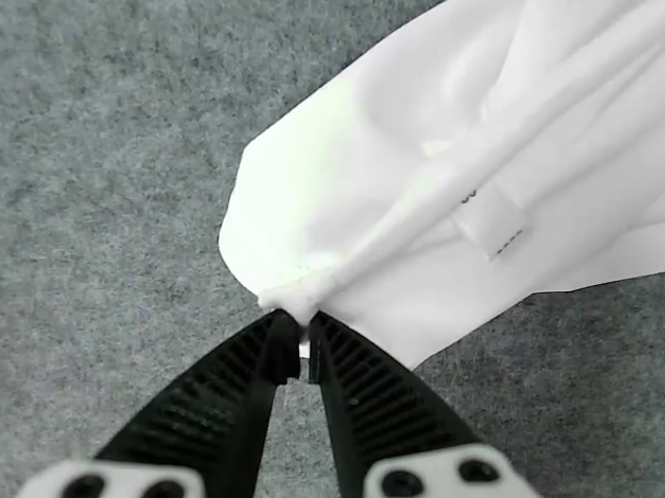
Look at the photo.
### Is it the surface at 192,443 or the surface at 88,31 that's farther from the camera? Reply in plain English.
Probably the surface at 88,31.

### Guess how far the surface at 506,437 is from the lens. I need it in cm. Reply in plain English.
Looks like 18.9 centimetres.

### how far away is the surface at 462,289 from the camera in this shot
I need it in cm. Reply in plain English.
15.9 centimetres.

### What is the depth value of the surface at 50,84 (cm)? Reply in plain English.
Roughly 14.9 centimetres from the viewpoint.

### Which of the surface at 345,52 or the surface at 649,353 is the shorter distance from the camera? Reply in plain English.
The surface at 345,52, I think.

